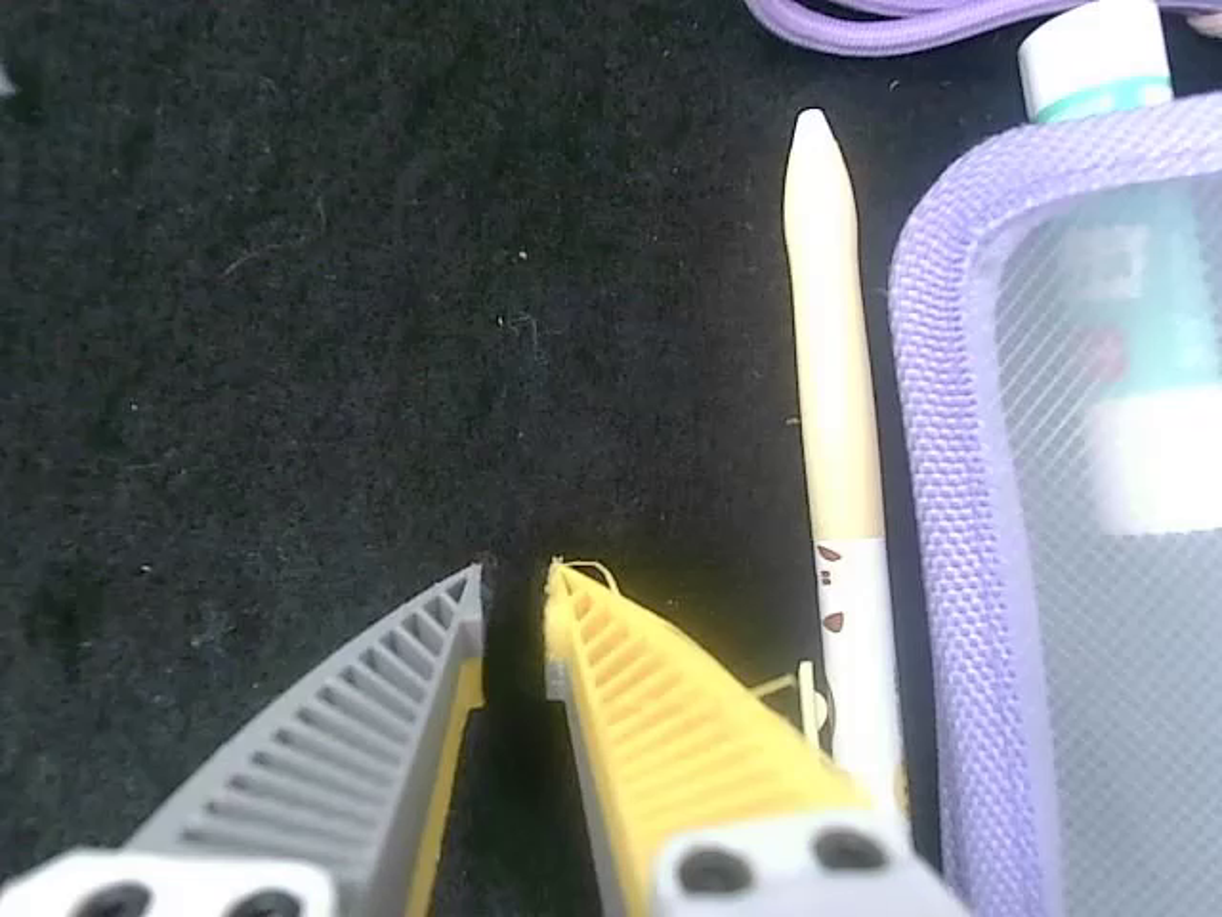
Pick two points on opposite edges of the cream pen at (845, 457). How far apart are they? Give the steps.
Actual size ≈ 1.2 cm
Opposite edges: (805, 461), (879, 455)
Size in the image = √((879 - 805)² + (461 - 455)²) = 74 px
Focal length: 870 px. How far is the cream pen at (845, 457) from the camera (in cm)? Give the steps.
Distance from the camera = focal length · actual size / size in the image = 870 · 1.2 / 74 = 14.1 cm
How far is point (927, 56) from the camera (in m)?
0.159
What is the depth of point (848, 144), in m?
0.157
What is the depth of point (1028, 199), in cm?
14.4
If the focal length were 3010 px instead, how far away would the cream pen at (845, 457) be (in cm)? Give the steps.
Distance from the camera = focal length · actual size / size in the image = 3010 · 1.2 / 74 = 48.8 cm
